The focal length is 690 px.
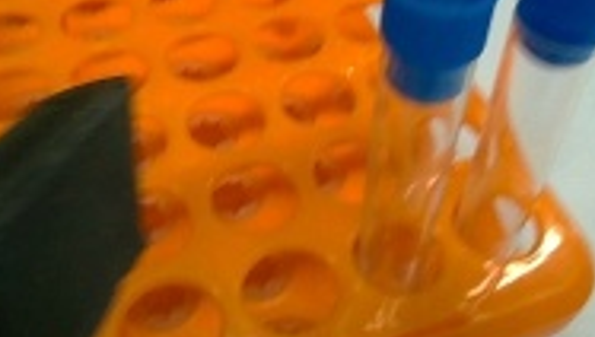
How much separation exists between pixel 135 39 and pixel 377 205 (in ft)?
0.283

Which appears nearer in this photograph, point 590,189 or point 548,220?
point 548,220

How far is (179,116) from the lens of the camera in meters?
0.163

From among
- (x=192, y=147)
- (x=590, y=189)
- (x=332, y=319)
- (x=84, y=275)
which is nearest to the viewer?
(x=84, y=275)

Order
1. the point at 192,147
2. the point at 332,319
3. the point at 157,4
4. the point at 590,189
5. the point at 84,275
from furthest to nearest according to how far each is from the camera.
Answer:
the point at 590,189 → the point at 157,4 → the point at 192,147 → the point at 332,319 → the point at 84,275

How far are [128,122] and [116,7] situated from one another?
110 millimetres

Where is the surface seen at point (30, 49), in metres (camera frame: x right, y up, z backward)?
(-0.066, 0.030, -0.175)

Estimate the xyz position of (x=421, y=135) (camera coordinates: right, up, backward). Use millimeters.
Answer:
(20, 5, -108)

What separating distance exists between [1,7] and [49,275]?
0.439ft

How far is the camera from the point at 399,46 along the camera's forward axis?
9.6cm

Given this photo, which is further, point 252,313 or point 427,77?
point 252,313

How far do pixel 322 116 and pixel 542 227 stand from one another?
0.056 metres

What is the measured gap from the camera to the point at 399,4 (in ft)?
0.296

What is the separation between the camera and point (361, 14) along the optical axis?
0.616 feet

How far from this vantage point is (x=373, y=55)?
177mm

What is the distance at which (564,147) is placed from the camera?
0.726ft

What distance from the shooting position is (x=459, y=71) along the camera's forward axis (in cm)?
9.6

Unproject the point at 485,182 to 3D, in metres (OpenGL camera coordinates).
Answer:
(0.037, -0.003, -0.133)

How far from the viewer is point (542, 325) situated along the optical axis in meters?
0.140

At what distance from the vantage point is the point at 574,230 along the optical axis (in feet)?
0.477

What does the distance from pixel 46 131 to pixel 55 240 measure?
0.014 m
